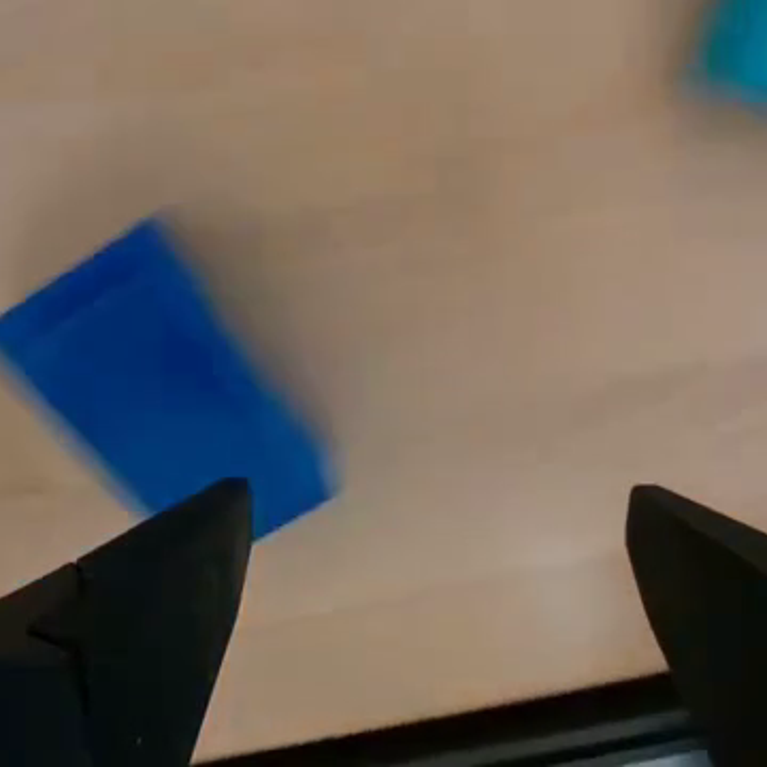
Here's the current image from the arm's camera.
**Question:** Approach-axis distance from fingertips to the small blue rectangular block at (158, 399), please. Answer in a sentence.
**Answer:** It's 22 millimetres.

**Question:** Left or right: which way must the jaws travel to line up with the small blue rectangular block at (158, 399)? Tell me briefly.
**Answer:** Confirmed: left.

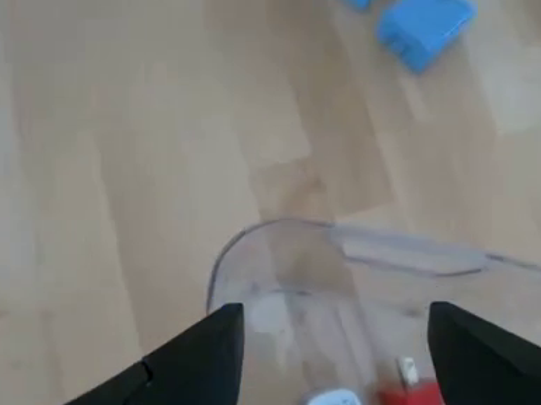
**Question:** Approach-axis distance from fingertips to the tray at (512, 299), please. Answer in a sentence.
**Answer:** It's 180 millimetres.

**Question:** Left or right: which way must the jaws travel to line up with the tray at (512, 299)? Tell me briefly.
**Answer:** Confirmed: right.

